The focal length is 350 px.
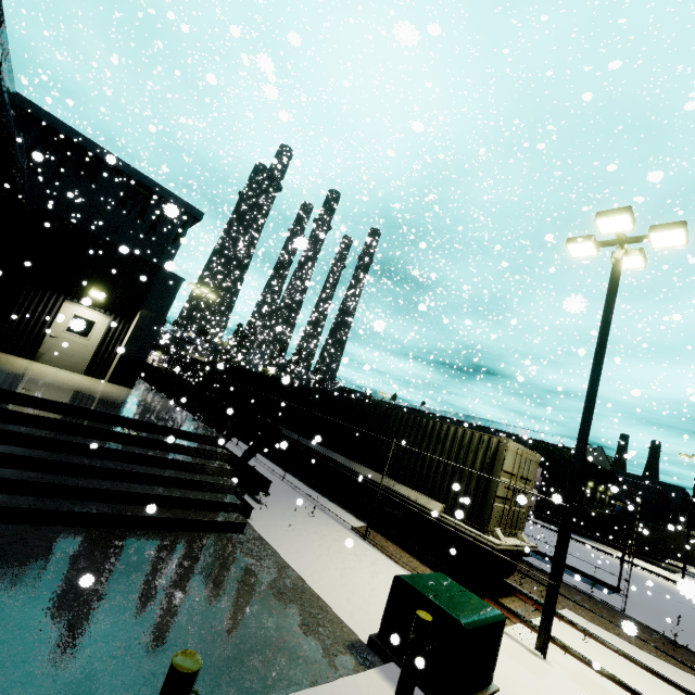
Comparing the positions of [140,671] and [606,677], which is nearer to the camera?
[140,671]

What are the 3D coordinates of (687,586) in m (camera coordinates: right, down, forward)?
(3.57, 2.51, 3.64)

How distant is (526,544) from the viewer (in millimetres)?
10109

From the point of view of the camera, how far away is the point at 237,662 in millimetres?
4242

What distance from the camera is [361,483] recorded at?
12805mm

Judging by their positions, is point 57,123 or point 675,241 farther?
point 57,123

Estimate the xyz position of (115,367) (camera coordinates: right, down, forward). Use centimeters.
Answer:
(-909, 79, 1362)

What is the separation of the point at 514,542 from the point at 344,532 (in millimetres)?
4904

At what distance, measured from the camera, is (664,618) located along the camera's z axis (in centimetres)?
1351

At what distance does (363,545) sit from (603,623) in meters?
7.33

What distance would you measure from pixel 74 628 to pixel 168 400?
11711 millimetres

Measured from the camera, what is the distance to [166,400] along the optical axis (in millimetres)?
14469

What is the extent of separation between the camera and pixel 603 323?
28.1ft

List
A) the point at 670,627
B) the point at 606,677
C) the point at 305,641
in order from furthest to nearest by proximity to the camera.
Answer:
the point at 670,627, the point at 606,677, the point at 305,641

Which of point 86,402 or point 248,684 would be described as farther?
point 86,402

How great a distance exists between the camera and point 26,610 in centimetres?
394

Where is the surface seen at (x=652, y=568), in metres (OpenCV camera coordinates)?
(24.89, 18.05, 28.39)

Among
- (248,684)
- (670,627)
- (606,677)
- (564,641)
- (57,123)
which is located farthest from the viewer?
(57,123)

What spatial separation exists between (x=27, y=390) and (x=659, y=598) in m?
26.8

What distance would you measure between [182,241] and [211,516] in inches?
257

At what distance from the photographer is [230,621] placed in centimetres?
492

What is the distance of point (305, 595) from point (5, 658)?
13.7 ft

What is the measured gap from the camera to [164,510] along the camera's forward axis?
7.12 metres
